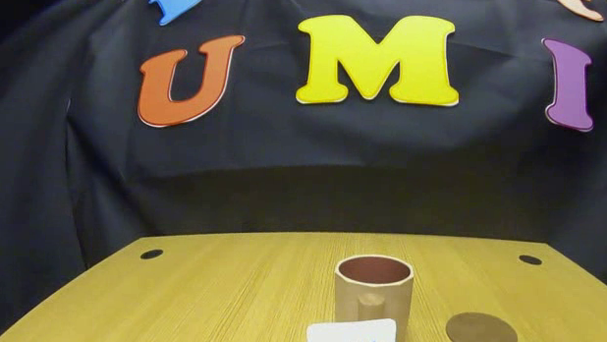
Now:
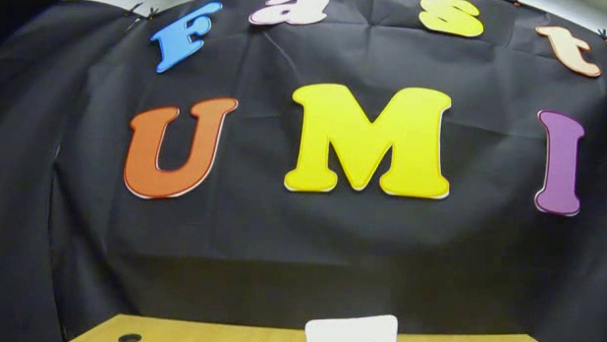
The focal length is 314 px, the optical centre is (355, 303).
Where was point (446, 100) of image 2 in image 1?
[450, 26]
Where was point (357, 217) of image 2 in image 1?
[369, 123]
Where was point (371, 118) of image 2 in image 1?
[377, 40]
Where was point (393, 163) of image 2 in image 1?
[401, 76]
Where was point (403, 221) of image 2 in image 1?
[415, 126]
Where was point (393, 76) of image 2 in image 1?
[395, 7]
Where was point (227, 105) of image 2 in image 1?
[234, 41]
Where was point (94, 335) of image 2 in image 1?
[116, 258]
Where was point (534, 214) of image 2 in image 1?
[547, 125]
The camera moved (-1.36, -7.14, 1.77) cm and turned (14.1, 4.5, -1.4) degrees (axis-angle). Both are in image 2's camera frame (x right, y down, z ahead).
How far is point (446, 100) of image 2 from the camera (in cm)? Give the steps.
Same point in image 1: (450, 26)
Lens distortion: too large to triangulate
Estimated depth ~ 55.1 cm
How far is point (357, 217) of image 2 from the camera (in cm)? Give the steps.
Same point in image 1: (369, 123)
Lens distortion: too large to triangulate
Estimated depth ~ 62.9 cm
